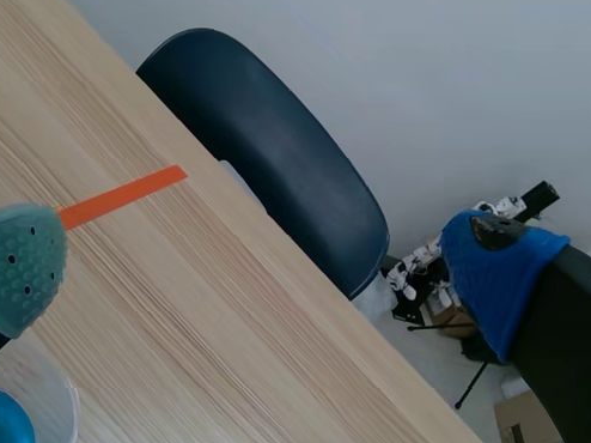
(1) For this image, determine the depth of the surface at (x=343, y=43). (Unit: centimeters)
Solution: about 120.3 centimeters
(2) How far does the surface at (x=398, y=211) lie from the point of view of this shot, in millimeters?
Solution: about 1721 millimeters
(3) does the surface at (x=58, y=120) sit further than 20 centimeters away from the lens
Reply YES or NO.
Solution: YES
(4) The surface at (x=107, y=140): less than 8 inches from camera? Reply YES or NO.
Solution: NO
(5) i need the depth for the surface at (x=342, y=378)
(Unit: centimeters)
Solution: about 49.4 centimeters
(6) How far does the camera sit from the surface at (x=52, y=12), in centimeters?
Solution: about 55.7 centimeters
